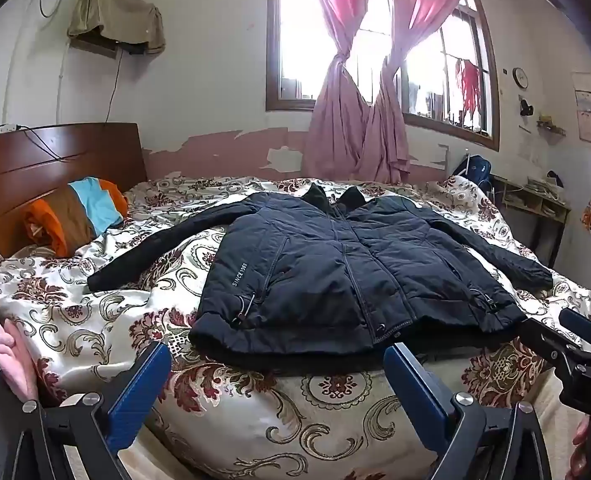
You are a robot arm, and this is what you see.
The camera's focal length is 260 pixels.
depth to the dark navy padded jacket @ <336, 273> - 37.3 centimeters
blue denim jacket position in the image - not visible
